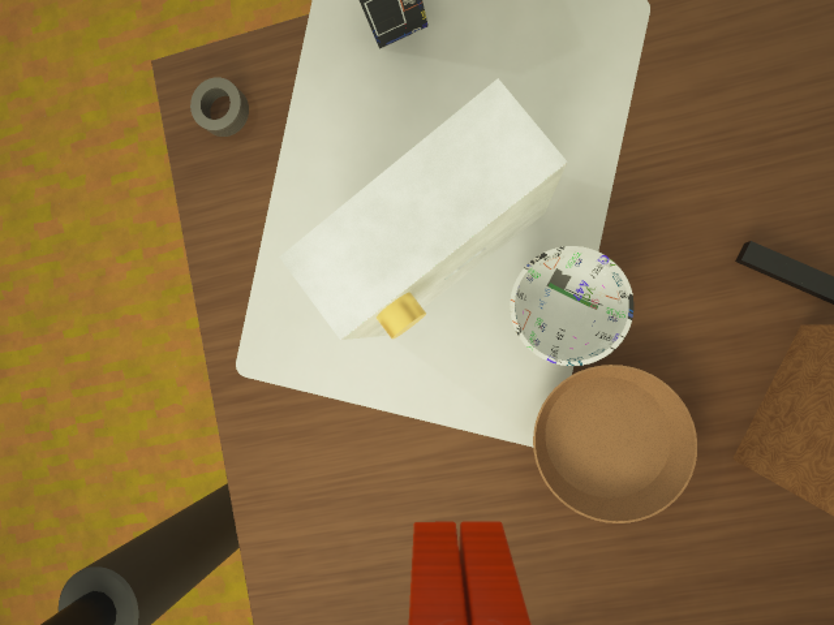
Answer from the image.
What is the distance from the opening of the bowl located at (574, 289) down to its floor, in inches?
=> about 2.0 inches
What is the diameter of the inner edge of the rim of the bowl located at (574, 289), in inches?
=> about 3.6 inches
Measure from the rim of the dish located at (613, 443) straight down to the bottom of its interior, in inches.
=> about 1.1 inches
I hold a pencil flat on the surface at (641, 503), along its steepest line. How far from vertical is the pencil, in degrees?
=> about 24 degrees
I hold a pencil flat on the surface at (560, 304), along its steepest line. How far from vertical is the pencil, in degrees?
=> about 90 degrees
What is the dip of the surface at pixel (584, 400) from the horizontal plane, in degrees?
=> about 0 degrees
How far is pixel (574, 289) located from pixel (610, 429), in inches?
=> about 5.2 inches
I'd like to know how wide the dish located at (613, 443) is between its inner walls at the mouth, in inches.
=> about 5.2 inches
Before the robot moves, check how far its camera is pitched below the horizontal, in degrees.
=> about 82 degrees
